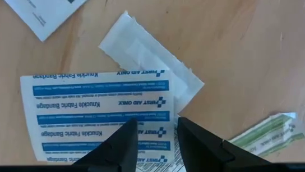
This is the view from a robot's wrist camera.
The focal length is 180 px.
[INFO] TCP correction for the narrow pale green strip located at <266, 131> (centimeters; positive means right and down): [+6.5, +0.4]
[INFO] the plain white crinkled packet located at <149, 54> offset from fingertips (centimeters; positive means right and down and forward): [-0.8, -4.1, +0.9]
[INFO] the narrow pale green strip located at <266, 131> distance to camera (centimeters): 11.1
